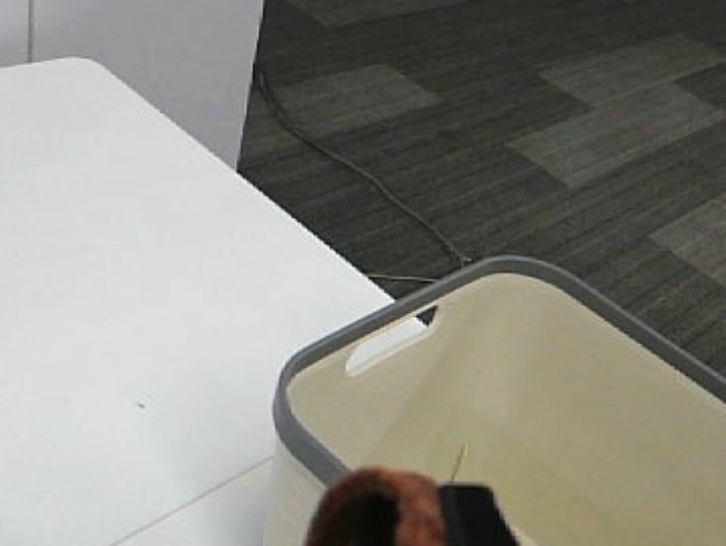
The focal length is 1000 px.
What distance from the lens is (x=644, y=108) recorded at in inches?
128.92

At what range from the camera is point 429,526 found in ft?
0.337

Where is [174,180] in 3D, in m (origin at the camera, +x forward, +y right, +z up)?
(1.040, -0.192, 0.094)

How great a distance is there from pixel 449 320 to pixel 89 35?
31.73 inches

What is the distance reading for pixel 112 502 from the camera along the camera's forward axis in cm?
70.4

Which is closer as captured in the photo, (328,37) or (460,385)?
(460,385)

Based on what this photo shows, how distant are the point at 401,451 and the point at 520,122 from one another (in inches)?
95.81

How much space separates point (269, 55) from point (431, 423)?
2468mm

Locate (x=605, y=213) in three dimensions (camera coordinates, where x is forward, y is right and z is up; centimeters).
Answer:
(267.4, 65.8, 16.2)

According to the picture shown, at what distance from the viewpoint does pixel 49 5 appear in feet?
3.965

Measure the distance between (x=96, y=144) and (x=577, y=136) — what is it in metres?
2.181

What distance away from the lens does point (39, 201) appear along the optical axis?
964 mm

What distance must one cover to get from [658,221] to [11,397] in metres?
2.225

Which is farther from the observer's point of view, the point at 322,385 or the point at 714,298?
the point at 714,298

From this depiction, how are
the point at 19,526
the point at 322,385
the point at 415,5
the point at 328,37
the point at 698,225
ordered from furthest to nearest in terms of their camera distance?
the point at 415,5, the point at 328,37, the point at 698,225, the point at 19,526, the point at 322,385

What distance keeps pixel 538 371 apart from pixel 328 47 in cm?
259.2

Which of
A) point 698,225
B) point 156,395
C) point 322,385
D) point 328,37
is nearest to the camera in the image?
point 322,385

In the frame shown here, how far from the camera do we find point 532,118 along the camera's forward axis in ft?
10.021

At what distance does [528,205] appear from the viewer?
263.7 cm

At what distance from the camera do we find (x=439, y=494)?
0.113 metres

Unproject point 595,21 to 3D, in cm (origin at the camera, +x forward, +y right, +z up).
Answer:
(381.4, 89.3, 96.5)

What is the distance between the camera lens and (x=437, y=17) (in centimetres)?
353.0

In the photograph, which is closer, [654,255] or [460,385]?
[460,385]
